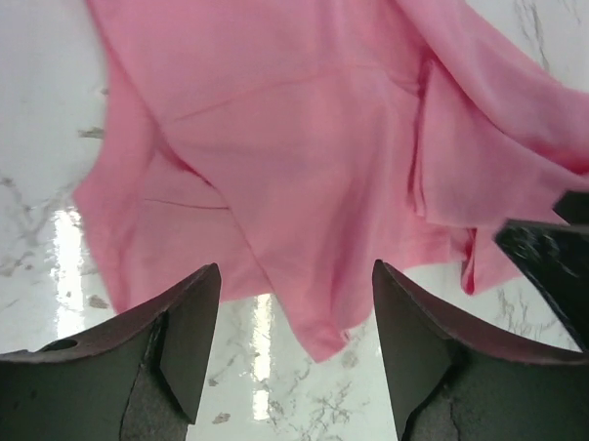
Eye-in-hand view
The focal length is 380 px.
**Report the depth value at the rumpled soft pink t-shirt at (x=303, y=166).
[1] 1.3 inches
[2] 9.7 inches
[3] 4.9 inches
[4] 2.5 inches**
2

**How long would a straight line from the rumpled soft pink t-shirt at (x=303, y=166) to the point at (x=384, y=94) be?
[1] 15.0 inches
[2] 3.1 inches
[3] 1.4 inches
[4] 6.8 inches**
2

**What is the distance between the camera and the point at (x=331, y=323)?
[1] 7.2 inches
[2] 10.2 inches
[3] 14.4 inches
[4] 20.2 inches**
2

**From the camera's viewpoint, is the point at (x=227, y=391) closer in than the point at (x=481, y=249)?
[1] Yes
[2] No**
1

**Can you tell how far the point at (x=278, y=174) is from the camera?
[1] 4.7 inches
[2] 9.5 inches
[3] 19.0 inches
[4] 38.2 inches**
2

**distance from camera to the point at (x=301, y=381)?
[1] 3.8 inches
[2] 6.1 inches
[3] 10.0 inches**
3

